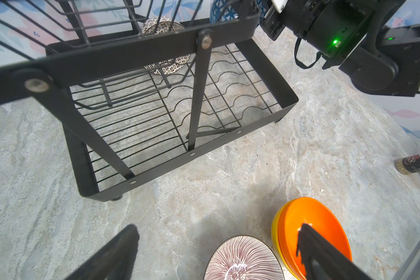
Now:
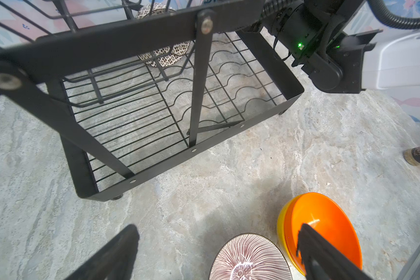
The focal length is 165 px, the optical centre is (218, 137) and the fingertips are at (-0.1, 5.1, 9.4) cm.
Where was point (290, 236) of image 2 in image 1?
[283, 240]
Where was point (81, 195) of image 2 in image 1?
[83, 194]
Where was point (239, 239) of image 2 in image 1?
[234, 241]
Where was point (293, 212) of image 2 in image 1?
[286, 216]
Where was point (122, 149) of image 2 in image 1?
[123, 152]
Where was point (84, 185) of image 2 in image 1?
[86, 184]
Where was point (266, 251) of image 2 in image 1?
[261, 253]
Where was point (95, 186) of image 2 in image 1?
[96, 187]
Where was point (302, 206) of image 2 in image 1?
[296, 210]
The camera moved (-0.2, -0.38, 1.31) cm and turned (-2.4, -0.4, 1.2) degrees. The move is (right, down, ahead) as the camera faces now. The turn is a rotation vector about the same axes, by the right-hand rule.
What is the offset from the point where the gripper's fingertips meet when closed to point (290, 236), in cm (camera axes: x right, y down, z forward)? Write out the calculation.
Match in image 1: (283, 240)
Lens distortion: small
Corrected for the turn = (283, 240) rotated by (2.4, 0.4, -1.2) degrees = (285, 230)
Shift in y = 230 - 236 = -6 px, too small to triangulate
Estimated depth ~ 22.3 cm
Right of the camera ~ 9.7 cm
Down from the camera ~ 12.5 cm
From the fingertips = (right, down, depth) - fingertips = (9.7, 12.5, 22.3) - (-0.1, 5.1, 9.4) = (9.8, 7.4, 12.9) cm
Between the fingers? no
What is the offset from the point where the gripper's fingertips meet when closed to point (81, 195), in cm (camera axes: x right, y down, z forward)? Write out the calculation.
Match in image 1: (83, 194)
Lens distortion: small
Corrected for the turn = (83, 194) rotated by (2.4, 0.4, -1.2) degrees = (88, 189)
Shift in x = 88 - 81 = 7 px, too small to triangulate
Estimated depth ~ 20.4 cm
Right of the camera ~ -17.0 cm
Down from the camera ~ 6.7 cm
From the fingertips = (right, down, depth) - fingertips = (-17.0, 6.7, 20.4) - (-0.1, 5.1, 9.4) = (-16.9, 1.6, 11.0) cm
Between the fingers? no
